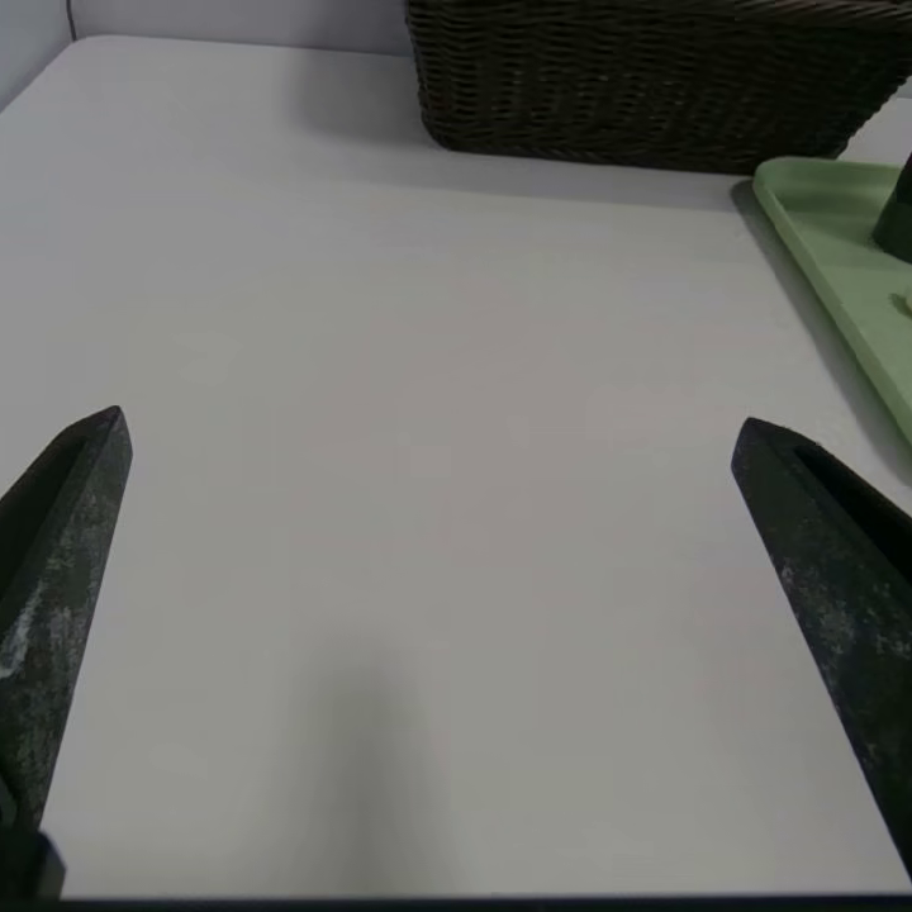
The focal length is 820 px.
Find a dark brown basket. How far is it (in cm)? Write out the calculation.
Pixel: (659, 84)
Opposite edges: (419, 86), (897, 86)
Span in the image = 897 - 419 = 478 px
Real span ~ 24.2 cm
Depth = focal length * real span / span in the image = 820 * 24.2 / 478 = 41.5 cm
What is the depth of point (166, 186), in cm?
41.9
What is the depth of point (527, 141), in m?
0.46
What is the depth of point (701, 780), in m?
0.20
